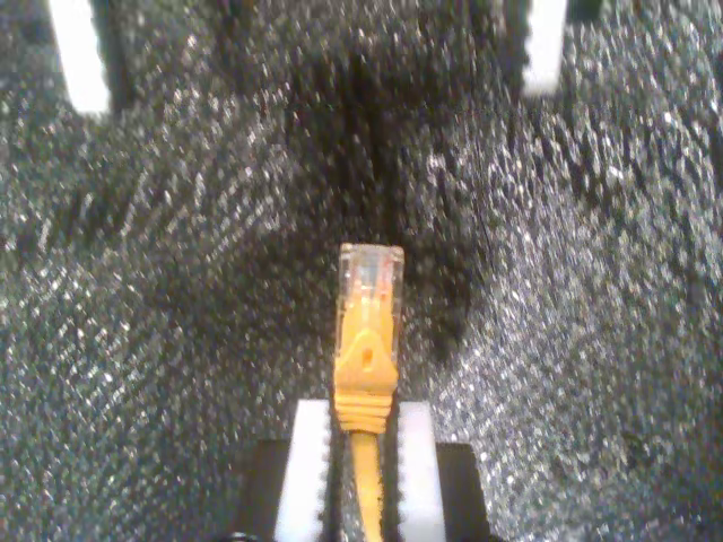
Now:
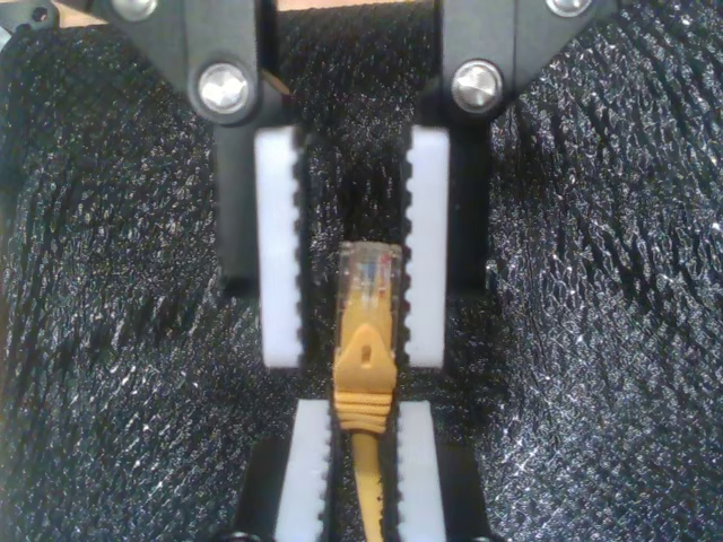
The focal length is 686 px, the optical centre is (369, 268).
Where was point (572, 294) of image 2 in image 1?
[521, 191]
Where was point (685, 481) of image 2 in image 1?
[626, 377]
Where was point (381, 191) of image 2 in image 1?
[320, 80]
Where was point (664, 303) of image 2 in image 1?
[613, 199]
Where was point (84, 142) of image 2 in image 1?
out of view
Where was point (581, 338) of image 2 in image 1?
[528, 236]
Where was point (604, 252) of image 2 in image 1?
[554, 146]
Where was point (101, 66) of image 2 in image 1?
out of view
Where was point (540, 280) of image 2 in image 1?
[489, 178]
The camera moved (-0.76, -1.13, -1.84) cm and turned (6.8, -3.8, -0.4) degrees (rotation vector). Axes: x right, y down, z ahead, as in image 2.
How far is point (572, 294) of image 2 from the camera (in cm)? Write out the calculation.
Match in image 1: (521, 191)
Lens distortion: small
Corrected for the turn = (521, 191) rotated by (-6.8, 3.8, 0.4) degrees = (569, 273)
Parallax in y = 273 - 294 = -21 px
Pixels from centre = 273 - 268 = 5 px
Depth = (focal length * move down - pixels from centre * move ahead) / parallax = (686 * (-1.13) - 5 * (-1.84)) / (-21) = (-775.18 - (-9.2)) / (-21) = -765.98 / (-21) = 36.5 cm
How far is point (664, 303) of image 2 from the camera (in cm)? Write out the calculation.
Match in image 1: (613, 199)
Lens distortion: small
Corrected for the turn = (613, 199) rotated by (-6.8, 3.8, 0.4) degrees = (664, 282)
Parallax in y = 282 - 303 = -21 px
Pixels from centre = 282 - 268 = 14 px
Depth = (focal length * move down - pixels from centre * move ahead) / parallax = (686 * (-1.13) - 14 * (-1.84)) / (-21) = (-775.18 - (-25.76)) / (-21) = -749.42 / (-21) = 35.7 cm
